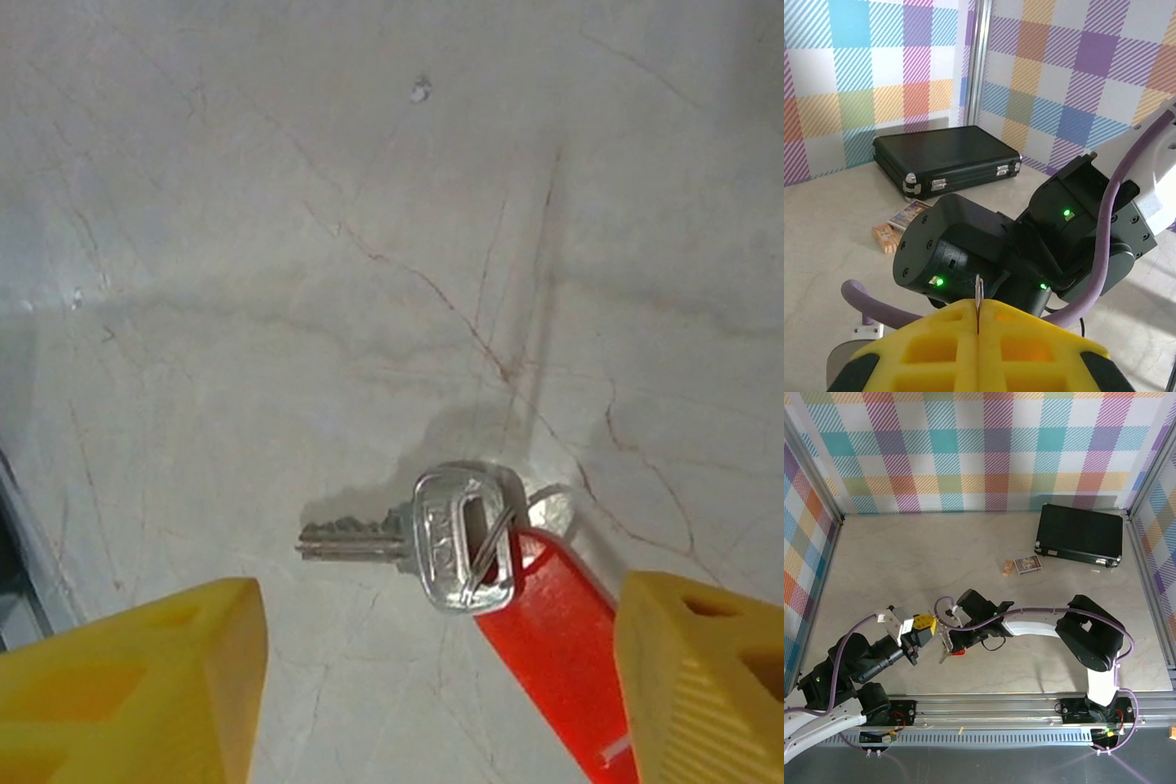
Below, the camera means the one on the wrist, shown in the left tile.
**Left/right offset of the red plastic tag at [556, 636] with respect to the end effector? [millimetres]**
20 millimetres to the right

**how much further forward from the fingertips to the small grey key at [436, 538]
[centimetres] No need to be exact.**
3 centimetres

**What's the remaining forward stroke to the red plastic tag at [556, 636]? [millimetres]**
17 millimetres

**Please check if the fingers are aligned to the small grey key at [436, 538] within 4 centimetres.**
yes

